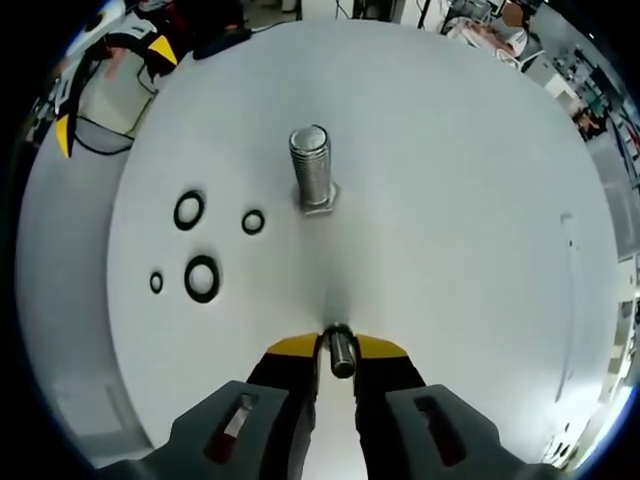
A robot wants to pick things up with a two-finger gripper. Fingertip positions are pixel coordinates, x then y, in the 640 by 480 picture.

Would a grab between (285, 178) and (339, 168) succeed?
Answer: Yes

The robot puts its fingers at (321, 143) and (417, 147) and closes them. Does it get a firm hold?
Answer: No

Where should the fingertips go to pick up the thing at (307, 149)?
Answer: [[277, 181], [349, 173]]

